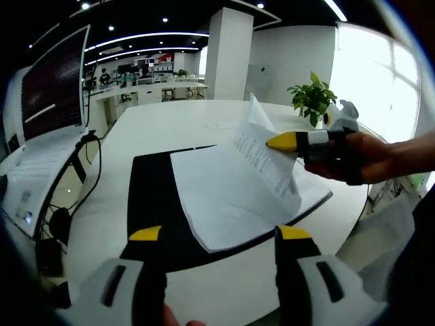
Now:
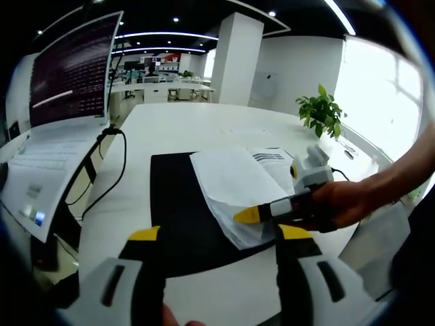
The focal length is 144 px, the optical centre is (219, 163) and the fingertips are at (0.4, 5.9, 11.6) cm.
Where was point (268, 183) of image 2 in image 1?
[252, 176]
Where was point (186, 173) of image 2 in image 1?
[165, 171]
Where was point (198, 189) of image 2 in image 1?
[174, 186]
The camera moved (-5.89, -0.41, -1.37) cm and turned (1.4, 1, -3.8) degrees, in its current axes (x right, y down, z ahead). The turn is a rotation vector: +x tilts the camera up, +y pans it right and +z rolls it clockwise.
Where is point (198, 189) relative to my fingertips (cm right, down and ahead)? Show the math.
In image 1: (174, 186)
Lens distortion: small
Corrected for the turn = (174, 186) rotated by (-1.4, -1, 3.8) degrees = (169, 187)
Parallax in x = 169 - 198 = -29 px
Pixels from centre = 169 - 219 = -50 px
Depth = (focal length × move right - pixels from centre × move ahead) / parallax = (144 × (-5.89) - (-50) × (-1.37)) / (-29) = (-848.16 - 68.5) / (-29) = -916.66 / (-29) = 31.6 cm
Right of the camera = (x - centre x) × depth / focal length = (198 - 219) × 31.6 / 144 = -4.6 cm
Down from the camera = (y - centre y) × depth / focal length = (189 - 163) × 31.6 / 144 = 5.7 cm
Offset = (right, down, depth) - fingertips = (-4.6, 5.7, 31.6) - (0.4, 5.9, 11.6) = (-5.0, -0.2, 20.0) cm
Would closing now pinch that exact spot? no
